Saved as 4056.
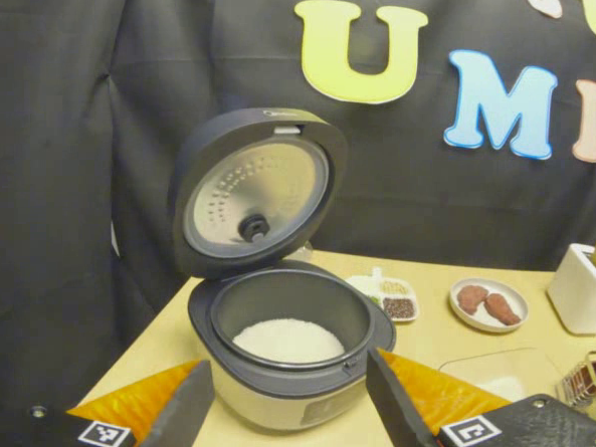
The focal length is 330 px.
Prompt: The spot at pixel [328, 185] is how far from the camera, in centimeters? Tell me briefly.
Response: Estimated at 46.7 centimetres.

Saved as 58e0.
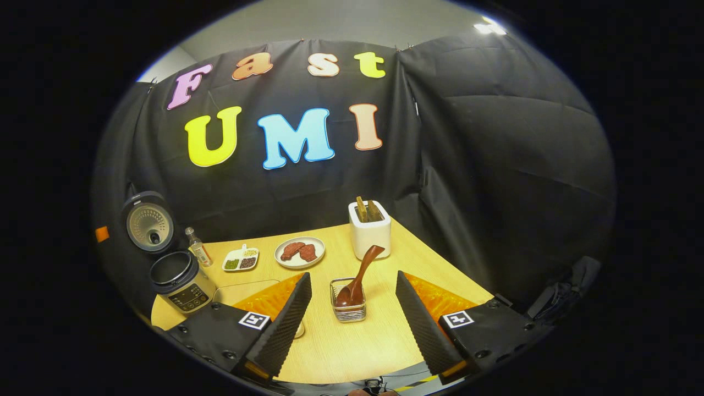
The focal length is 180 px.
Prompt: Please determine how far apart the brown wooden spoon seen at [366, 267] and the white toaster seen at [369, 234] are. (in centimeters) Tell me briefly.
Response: Close to 17.7 centimetres.

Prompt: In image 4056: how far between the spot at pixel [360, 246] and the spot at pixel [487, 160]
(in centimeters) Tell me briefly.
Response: 47.1 centimetres

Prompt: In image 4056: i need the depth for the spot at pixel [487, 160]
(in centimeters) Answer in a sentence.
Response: It's about 77.5 centimetres away.

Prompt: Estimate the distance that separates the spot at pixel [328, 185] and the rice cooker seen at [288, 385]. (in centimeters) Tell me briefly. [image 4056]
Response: roughly 31.2 centimetres

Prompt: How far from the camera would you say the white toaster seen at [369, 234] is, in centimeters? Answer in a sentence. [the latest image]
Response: That's 53.7 centimetres.

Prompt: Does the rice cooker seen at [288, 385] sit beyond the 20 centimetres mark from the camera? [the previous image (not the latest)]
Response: yes

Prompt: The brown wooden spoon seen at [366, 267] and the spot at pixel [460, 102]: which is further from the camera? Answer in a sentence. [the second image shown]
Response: The spot at pixel [460, 102] is the more distant one.

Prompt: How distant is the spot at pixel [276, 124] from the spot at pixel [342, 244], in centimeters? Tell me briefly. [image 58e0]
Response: Somewhere around 70.7 centimetres.

